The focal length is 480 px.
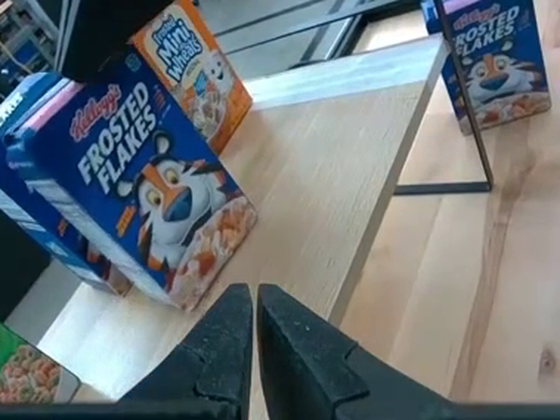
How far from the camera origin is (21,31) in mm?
3919

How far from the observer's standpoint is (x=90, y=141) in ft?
0.658

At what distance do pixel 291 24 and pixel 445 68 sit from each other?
9.207ft

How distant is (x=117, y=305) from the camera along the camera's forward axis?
0.938 feet

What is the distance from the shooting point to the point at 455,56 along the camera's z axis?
401mm

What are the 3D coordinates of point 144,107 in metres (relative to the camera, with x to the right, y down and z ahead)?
(-0.065, -0.049, 0.223)

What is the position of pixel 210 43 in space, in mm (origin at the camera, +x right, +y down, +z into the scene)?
(-52, -122, 350)

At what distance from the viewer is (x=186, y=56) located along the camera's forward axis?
33.0 cm

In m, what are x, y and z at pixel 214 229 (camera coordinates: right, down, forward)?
(-0.036, 0.011, 0.263)

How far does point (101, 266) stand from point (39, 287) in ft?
7.668

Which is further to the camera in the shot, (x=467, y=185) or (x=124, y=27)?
(x=467, y=185)

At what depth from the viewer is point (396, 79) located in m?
0.316

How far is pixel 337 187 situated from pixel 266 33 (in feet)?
10.101

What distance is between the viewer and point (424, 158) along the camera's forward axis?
47.4cm

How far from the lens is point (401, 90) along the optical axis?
0.306m

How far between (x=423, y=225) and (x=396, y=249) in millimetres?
31

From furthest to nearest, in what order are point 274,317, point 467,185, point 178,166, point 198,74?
point 467,185 > point 198,74 > point 178,166 > point 274,317

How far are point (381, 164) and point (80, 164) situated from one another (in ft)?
0.512

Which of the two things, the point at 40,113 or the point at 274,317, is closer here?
the point at 274,317

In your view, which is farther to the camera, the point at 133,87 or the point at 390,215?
the point at 390,215

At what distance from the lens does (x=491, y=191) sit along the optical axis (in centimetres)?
41.4

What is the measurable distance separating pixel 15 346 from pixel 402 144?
9.03 inches

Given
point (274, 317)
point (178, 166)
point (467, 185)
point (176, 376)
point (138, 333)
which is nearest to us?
point (176, 376)
